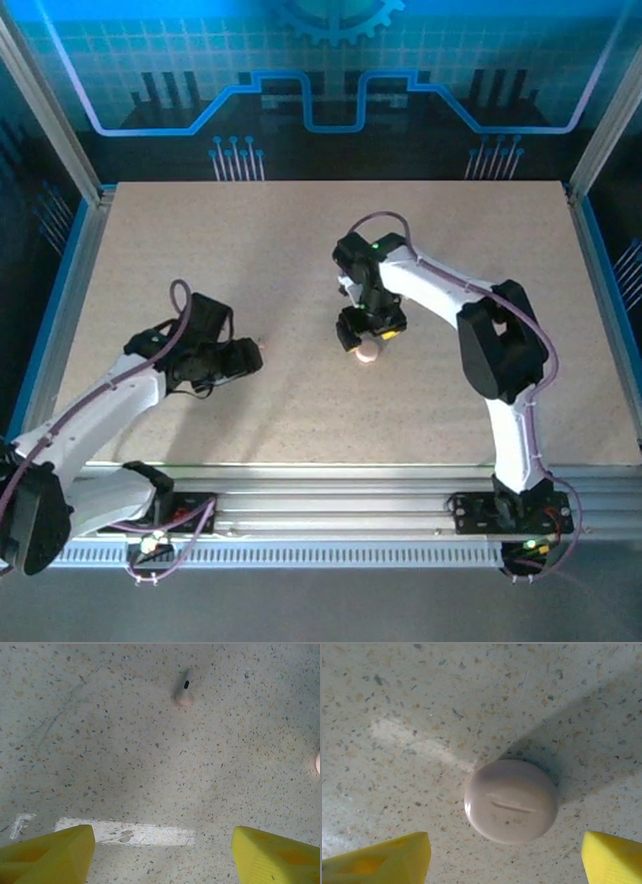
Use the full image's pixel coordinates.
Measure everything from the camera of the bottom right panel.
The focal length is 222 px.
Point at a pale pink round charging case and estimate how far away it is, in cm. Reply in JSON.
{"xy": [510, 801], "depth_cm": 10.5}
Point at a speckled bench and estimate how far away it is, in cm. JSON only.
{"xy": [405, 690], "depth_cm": 10.6}
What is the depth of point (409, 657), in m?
0.099
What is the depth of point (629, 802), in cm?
12.4
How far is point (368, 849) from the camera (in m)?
0.073
